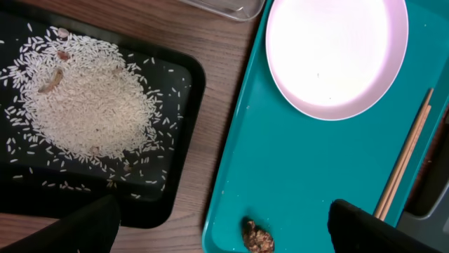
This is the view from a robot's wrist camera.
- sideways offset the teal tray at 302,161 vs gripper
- Maybe 104 mm right.
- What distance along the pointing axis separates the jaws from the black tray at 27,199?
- About 109 mm along the axis.
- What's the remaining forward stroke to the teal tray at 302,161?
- About 186 mm, forward only.
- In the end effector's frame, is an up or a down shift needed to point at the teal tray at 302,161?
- The gripper should go down.
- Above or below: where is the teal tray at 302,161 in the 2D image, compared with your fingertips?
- In the 2D image, the teal tray at 302,161 is above the fingertips.
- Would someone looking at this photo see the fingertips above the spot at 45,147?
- No.
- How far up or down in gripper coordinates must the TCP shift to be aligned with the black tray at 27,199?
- It's 100 mm down in the gripper's frame.
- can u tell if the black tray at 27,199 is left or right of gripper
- Left, that's it.
